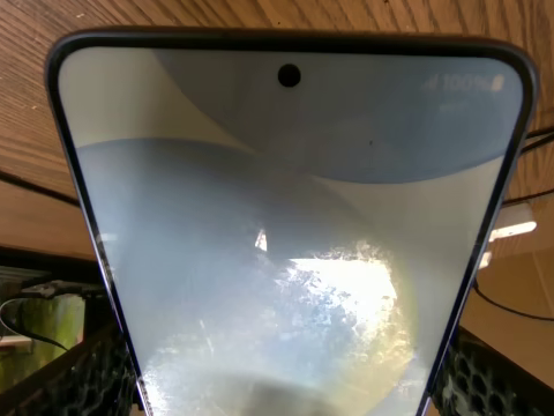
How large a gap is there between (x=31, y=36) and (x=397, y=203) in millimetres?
159

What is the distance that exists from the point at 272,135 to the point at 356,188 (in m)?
0.02

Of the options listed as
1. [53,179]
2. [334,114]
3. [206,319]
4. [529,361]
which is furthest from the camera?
[529,361]

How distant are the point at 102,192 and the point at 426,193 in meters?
0.06

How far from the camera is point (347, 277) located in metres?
0.08

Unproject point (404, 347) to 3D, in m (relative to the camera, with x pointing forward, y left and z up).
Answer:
(0.086, -0.030, -0.032)

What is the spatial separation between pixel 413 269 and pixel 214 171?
4.4cm

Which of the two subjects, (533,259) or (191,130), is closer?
(191,130)

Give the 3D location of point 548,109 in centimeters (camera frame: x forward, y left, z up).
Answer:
(23.7, -17.8, 6.5)

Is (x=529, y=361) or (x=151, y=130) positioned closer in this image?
(x=151, y=130)

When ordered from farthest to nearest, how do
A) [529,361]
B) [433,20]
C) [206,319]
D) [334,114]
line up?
[529,361]
[433,20]
[206,319]
[334,114]

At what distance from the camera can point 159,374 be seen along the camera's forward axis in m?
0.10

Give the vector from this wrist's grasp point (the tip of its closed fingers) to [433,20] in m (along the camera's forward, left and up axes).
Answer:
(0.066, -0.065, 0.116)

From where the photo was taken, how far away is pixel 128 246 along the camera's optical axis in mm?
78

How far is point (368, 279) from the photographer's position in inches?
3.07

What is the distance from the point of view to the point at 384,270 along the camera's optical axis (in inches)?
3.01

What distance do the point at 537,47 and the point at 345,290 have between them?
184mm

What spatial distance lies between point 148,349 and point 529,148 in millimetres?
310

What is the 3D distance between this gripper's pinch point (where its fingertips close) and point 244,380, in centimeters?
1.6

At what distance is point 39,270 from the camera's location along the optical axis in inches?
16.06

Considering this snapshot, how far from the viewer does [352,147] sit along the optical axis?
0.212 ft

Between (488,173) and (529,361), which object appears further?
(529,361)

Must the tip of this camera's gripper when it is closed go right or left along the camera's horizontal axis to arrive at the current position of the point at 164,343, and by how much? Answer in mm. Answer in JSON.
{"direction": "left", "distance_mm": 30}

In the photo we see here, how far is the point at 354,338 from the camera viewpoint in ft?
0.28

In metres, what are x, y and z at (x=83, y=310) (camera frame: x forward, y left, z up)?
(0.457, 0.232, -0.123)

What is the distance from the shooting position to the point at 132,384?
0.09 m

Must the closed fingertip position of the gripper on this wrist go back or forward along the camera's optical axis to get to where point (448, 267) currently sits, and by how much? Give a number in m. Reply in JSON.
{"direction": "back", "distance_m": 0.021}
